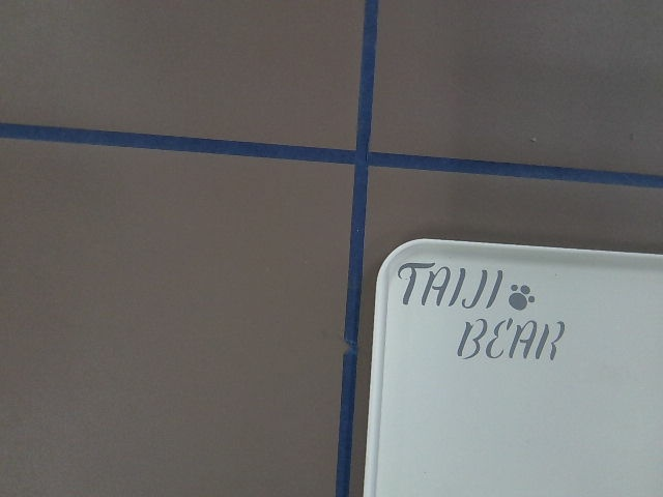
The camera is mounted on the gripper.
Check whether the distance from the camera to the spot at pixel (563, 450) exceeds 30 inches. no
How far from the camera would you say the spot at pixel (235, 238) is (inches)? 13.3 inches.
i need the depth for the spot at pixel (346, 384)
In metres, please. Its depth is about 0.348 metres.
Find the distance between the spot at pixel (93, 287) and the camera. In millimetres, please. Somewhere near 330 millimetres.
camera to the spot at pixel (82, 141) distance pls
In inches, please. That's 12.9 inches.
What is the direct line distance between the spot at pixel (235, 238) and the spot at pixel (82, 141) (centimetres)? Straight line: 12.2 centimetres.
